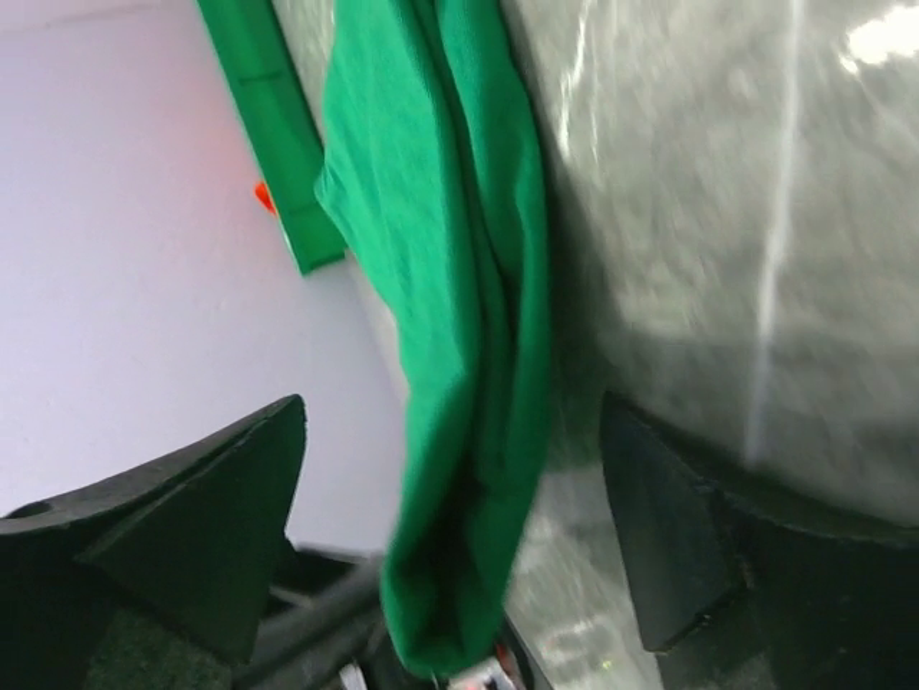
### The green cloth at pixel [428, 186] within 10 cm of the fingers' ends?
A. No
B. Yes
B.

